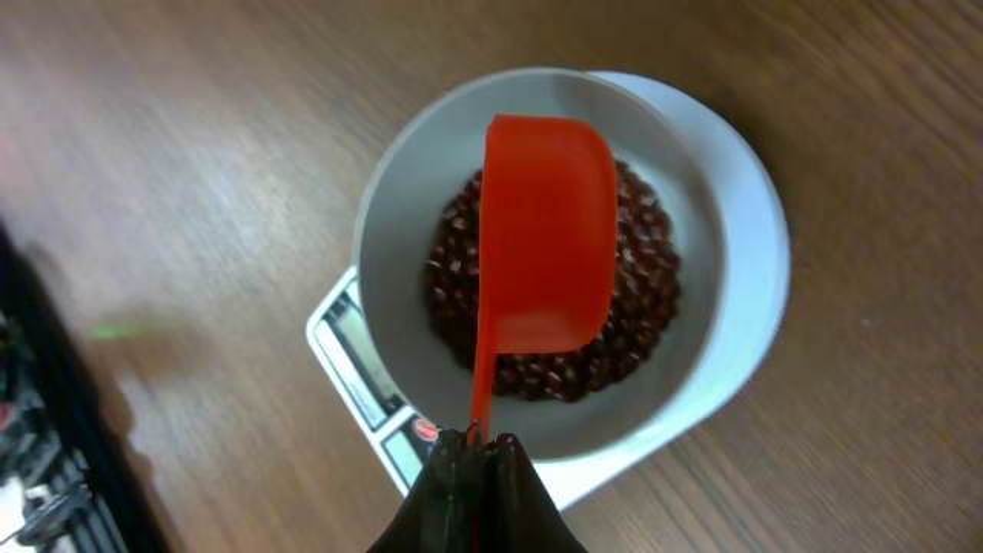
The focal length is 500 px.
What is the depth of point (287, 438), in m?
0.308
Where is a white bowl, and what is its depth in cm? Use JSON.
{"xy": [435, 154], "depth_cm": 18.8}
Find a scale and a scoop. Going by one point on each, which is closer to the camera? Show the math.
Scale: pixel (401, 432), depth ≈ 25.2 cm
Scoop: pixel (547, 231), depth ≈ 11.4 cm
Depths: 11.4 < 25.2
Answer: scoop
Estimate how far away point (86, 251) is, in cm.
39.8
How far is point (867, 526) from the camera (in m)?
0.187
